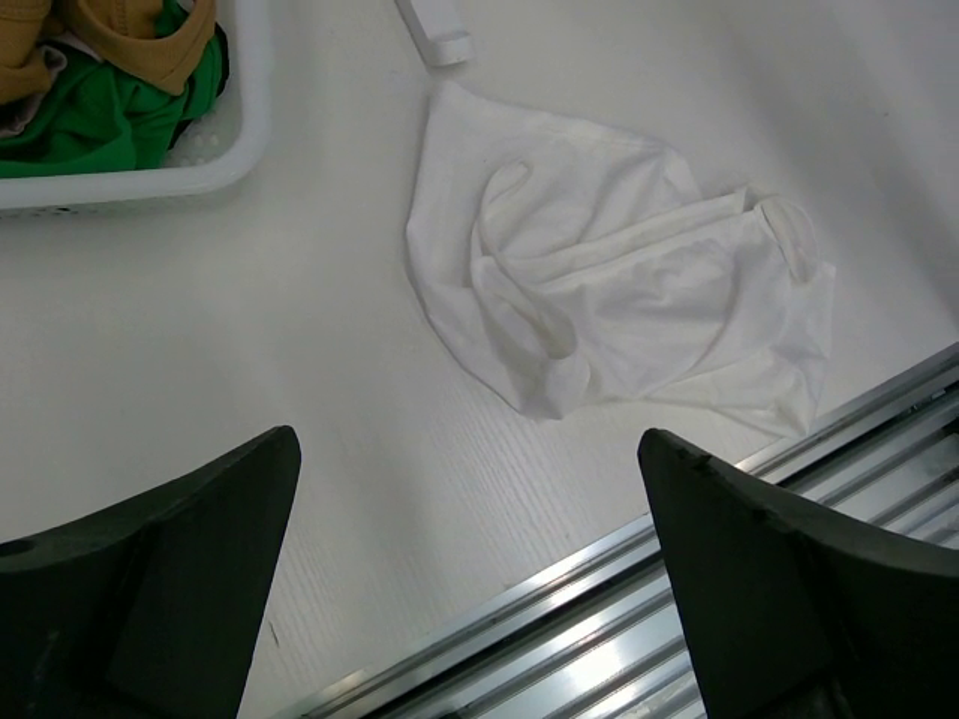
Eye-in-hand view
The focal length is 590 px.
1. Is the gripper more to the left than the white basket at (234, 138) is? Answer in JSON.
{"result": false}
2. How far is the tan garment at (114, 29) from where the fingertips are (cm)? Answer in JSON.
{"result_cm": 29.3}
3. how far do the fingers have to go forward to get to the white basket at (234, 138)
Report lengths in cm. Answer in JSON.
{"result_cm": 18.7}
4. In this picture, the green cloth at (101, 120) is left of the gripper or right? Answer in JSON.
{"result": "left"}
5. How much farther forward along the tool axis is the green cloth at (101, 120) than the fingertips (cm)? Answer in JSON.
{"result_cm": 20.8}
